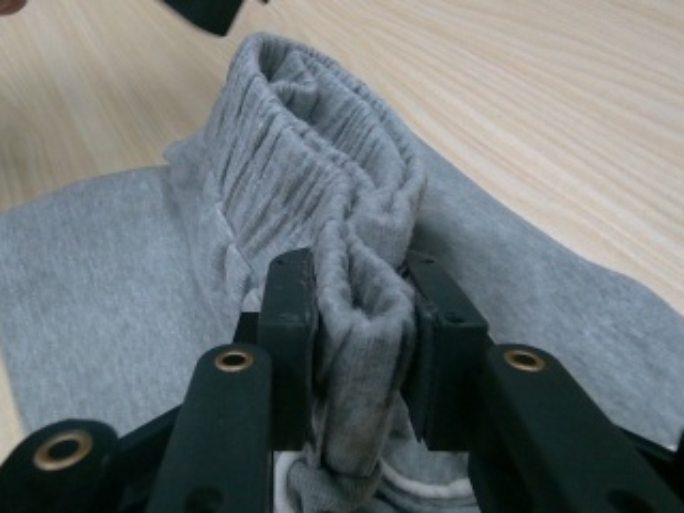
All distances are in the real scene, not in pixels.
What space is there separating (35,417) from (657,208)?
257 mm

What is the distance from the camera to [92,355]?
17.6 centimetres

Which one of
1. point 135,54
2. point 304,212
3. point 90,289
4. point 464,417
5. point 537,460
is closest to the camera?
point 537,460

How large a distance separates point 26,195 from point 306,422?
0.757ft

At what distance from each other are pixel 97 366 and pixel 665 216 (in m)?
0.235

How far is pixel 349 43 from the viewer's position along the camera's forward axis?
0.286 meters

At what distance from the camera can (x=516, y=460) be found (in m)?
0.058

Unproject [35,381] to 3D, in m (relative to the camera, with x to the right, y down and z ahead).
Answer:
(-0.117, 0.048, 0.169)

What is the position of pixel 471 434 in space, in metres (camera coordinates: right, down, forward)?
(0.021, 0.029, 0.076)

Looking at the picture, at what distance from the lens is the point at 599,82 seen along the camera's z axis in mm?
249

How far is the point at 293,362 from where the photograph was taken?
0.074 meters

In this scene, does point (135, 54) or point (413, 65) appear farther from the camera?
point (135, 54)

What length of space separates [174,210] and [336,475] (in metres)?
0.156

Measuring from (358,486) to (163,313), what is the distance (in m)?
0.117

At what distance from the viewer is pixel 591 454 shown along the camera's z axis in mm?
53

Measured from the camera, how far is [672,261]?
0.608 feet

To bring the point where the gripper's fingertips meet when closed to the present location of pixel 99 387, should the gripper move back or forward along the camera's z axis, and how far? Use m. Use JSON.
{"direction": "forward", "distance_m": 0.055}

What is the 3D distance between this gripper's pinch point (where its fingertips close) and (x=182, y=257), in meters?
0.112

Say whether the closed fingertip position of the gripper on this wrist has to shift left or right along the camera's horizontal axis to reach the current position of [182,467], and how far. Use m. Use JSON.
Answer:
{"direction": "left", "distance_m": 0.018}

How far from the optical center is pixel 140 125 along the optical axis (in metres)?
0.257

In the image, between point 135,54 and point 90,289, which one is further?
point 135,54

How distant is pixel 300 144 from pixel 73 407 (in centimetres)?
13.0

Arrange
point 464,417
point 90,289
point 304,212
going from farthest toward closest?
point 90,289
point 304,212
point 464,417

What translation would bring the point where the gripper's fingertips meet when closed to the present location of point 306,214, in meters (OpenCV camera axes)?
(-0.010, -0.017, 0.006)

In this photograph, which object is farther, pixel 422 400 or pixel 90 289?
pixel 90 289

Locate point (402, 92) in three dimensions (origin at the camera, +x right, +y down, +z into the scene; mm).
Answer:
(33, -89, 255)

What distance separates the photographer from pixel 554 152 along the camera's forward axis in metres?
0.222
